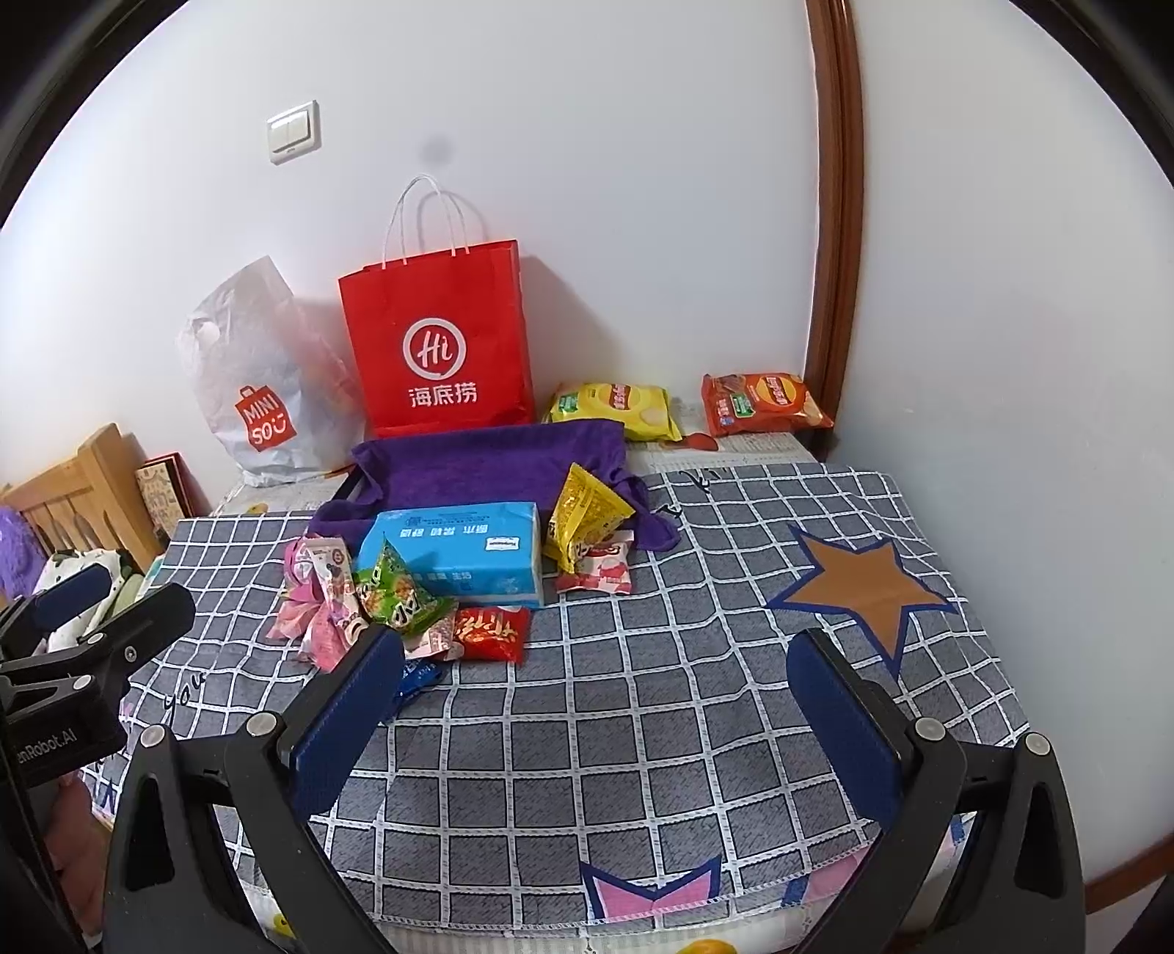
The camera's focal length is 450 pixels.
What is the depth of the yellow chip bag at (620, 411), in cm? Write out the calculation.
Physical span: about 16.6 cm
Endpoints: (551, 407), (670, 415)
Span in pixels = sqrt((670 - 551)^2 + (415 - 407)^2) = 119 px
Depth = focal length * physical span / span in pixels = 450 * 16.6 / 119 = 62.8 cm
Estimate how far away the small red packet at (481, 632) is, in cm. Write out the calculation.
Physical span: about 5.5 cm
Endpoints: (454, 631), (526, 635)
Span in pixels = sqrt((526 - 454)^2 + (635 - 631)^2) = 72 px
Depth = focal length * physical span / span in pixels = 450 * 5.5 / 72 = 34.4 cm
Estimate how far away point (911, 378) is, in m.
0.477
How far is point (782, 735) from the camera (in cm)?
24.3
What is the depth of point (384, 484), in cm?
53.6
